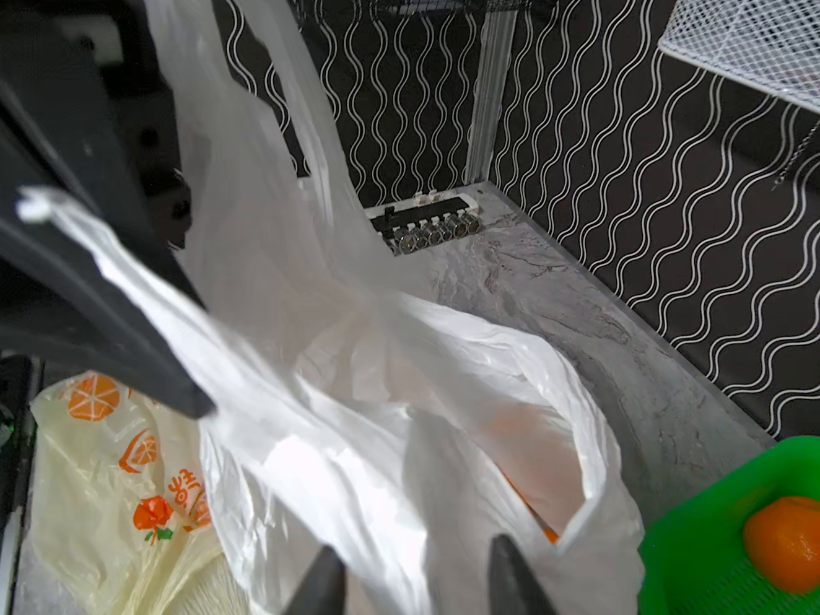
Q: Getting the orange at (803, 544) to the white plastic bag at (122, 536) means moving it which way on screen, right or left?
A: left
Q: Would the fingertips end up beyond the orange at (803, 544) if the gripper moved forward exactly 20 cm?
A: yep
